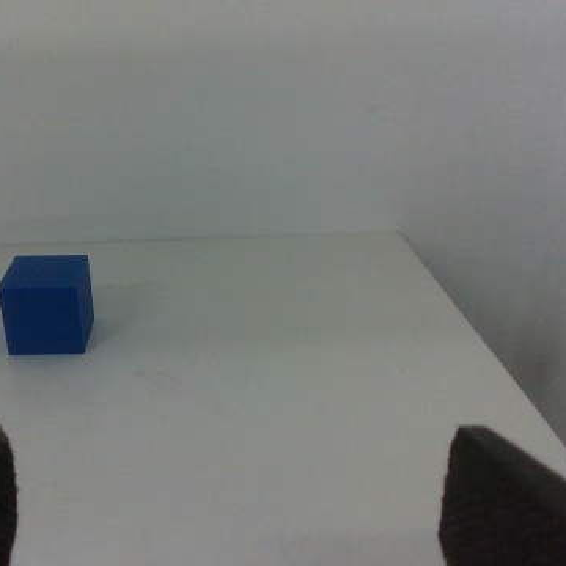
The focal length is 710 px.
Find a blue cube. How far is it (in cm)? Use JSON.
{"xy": [46, 299], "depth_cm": 45.7}
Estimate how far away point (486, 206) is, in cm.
64.8
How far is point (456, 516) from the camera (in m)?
0.113
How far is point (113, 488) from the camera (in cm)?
35.4
